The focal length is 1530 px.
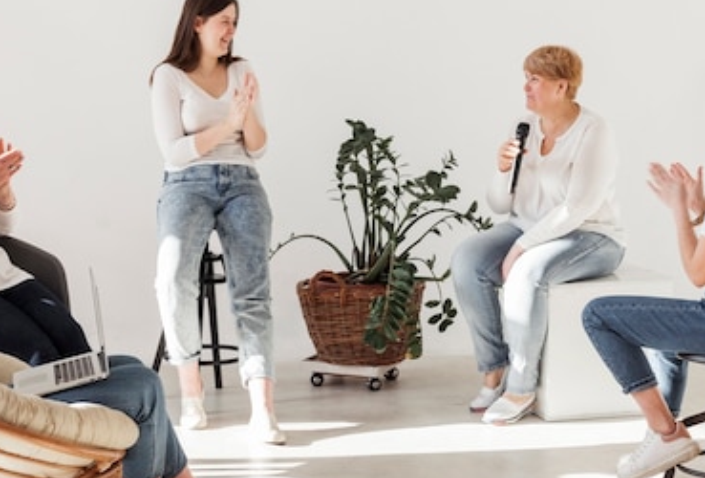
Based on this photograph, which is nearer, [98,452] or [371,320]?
[98,452]

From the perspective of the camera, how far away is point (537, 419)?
5.82 meters

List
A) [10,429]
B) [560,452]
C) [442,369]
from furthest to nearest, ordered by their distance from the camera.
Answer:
[442,369]
[560,452]
[10,429]

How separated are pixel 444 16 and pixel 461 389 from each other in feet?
5.93

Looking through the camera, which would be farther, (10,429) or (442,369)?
(442,369)

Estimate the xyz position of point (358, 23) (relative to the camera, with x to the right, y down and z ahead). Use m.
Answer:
(0.03, -0.99, 7.06)

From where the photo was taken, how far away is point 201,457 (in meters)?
5.28

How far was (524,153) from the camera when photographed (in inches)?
235

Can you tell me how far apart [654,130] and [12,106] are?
3.02 meters

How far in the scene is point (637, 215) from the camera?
7.42 m

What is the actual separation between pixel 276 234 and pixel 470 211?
1174mm

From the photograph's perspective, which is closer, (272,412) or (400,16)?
(272,412)

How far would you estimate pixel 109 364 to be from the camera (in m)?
4.16

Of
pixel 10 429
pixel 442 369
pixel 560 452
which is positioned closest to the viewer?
pixel 10 429

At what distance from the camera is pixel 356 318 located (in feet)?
20.7

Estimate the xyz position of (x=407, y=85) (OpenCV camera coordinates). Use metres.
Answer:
(0.26, -0.72, 7.13)

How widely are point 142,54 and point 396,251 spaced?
4.79ft

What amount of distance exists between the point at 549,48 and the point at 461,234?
164 centimetres

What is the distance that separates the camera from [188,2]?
5.67 m

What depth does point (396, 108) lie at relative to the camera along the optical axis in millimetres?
7136

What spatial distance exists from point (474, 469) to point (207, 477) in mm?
885

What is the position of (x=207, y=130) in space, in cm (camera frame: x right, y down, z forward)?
(-54, -40, 571)

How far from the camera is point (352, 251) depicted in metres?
6.97
